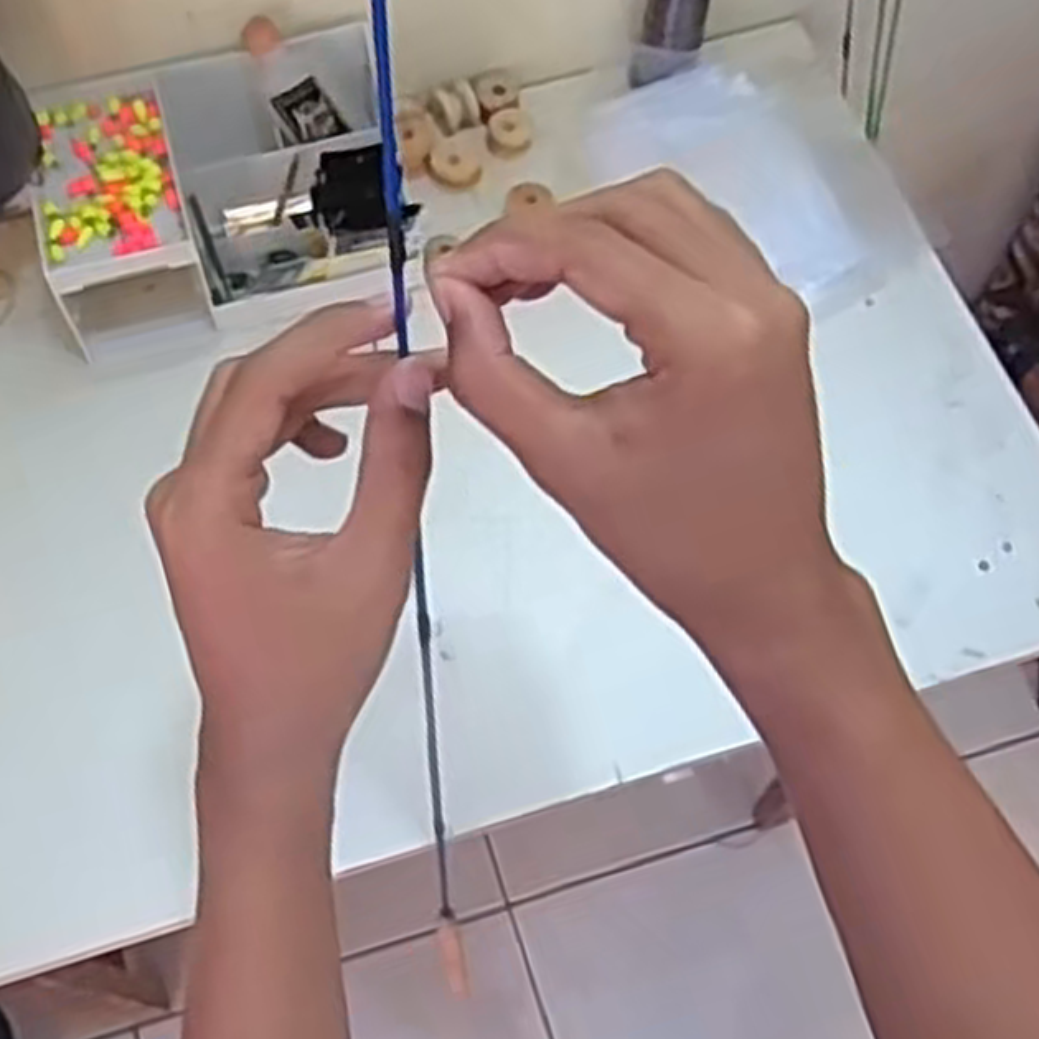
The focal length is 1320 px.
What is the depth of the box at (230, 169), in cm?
85.1
